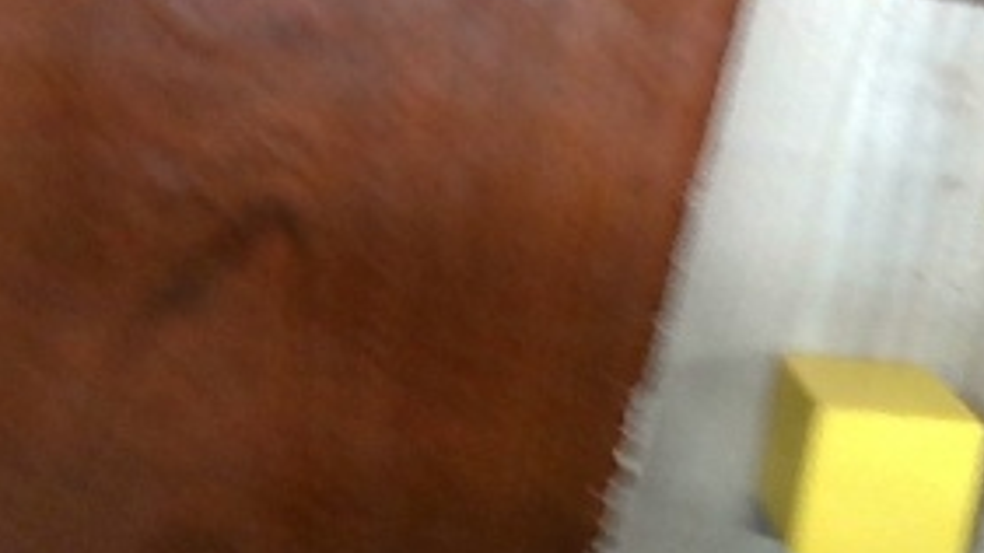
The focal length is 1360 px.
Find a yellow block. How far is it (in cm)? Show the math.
Pixel: (873, 477)
Edge pixels: (769, 452), (981, 483)
Apparent size = sqrt((981 - 769)**2 + (483 - 452)**2) = 214 px
Physical size ~ 5.9 cm
Depth = focal length * physical size / apparent size = 1360 * 5.9 / 214 = 37.5 cm
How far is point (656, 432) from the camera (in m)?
0.43
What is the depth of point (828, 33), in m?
0.41
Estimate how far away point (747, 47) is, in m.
0.41
